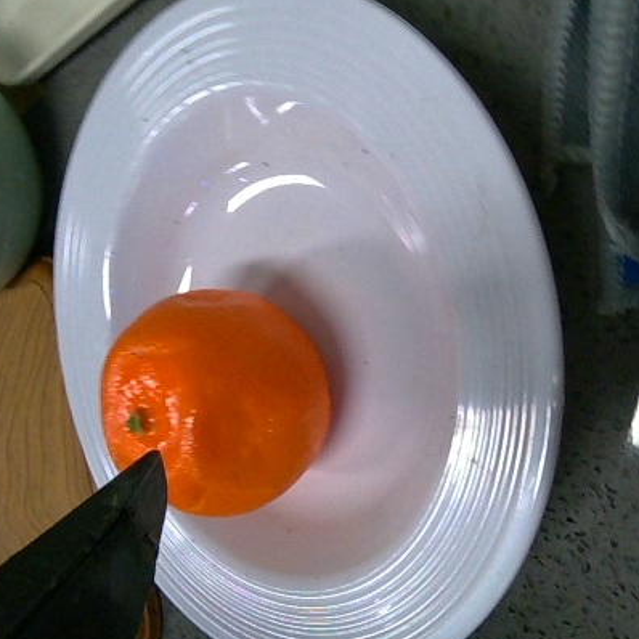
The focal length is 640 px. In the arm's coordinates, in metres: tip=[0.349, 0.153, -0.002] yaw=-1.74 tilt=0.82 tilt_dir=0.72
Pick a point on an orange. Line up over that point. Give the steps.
Orange: at (212, 381)
Where the gripper would land: (556, 418)
Error right in the picture ≈ -0.091 m
Error up in the picture ≈ 0.002 m
Picture right, in the arm's axes = (cos(yaw), sin(yaw)) = (cos(-1.74), sin(-1.74)) = (-0.168, -0.986)
Picture up, in the arm's axes = (-sin(yaw), cos(yaw)) = (0.986, -0.168)
Move = error right * picture right + error up * picture up = -0.091 * (-0.168, -0.986) + 0.002 * (0.986, -0.168) = (0.017, 0.089) m
New position = tip + move = (0.349, 0.153) + (0.017, 0.089) = (0.366, 0.242) m
Distance to move = sqrt(0.017^2 + 0.089^2) = 0.091 m
Already lined up (within 0.02 m)? 0.091 >= 0.02, so no
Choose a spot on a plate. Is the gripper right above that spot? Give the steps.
Plate: at (281, 146)
Where the gripper would land: (556, 418)
Error right in the picture ≈ -0.103 m
Error up in the picture ≈ 0.076 m
Picture right, in the arm's axes = (cos(yaw), sin(yaw)) = (cos(-1.74), sin(-1.74)) = (-0.168, -0.986)
Picture up, in the arm's axes = (-sin(yaw), cos(yaw)) = (0.986, -0.168)
Move = error right * picture right + error up * picture up = -0.103 * (-0.168, -0.986) + 0.076 * (0.986, -0.168) = (0.092, 0.089) m
New position = tip + move = (0.349, 0.153) + (0.092, 0.089) = (0.441, 0.242) m
Distance to move = sqrt(0.092^2 + 0.089^2) = 0.128 m
Lined up (within 0.02 m)? 0.128 >= 0.02, so no
